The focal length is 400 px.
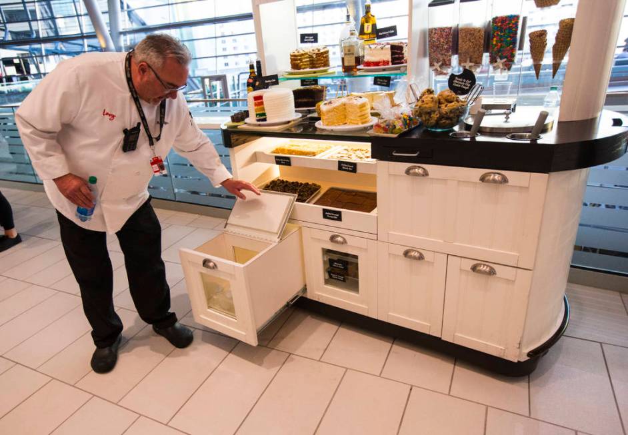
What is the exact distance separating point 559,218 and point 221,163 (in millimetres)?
1625

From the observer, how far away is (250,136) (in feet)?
7.44

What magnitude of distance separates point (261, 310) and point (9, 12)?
7.58 m

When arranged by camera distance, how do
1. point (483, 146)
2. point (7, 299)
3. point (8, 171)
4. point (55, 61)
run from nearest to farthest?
point (483, 146) < point (7, 299) < point (8, 171) < point (55, 61)

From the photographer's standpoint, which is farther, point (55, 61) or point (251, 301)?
point (55, 61)

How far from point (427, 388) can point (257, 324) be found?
0.84 meters

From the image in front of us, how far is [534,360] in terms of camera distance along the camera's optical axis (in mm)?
1769

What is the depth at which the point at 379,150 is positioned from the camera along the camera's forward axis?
1722 mm

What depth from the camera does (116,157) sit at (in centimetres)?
169

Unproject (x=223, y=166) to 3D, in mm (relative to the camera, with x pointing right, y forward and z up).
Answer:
(-499, 2176, 278)

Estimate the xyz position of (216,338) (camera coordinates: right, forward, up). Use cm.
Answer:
(-55, 224, -68)

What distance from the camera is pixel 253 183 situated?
2455 millimetres

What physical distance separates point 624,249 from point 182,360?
2601 mm

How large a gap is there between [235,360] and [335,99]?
145 centimetres

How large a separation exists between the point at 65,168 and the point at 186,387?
3.71 feet

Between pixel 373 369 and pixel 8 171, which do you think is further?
pixel 8 171

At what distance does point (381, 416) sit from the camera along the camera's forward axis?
5.51 feet

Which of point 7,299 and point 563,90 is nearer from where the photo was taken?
point 563,90

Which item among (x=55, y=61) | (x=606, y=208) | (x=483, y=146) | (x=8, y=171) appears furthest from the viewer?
(x=55, y=61)

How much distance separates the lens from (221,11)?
4832 mm

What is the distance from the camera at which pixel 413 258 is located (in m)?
1.81

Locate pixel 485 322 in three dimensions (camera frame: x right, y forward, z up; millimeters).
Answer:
(757, 1749, -465)

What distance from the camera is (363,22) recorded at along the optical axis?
2.25 meters
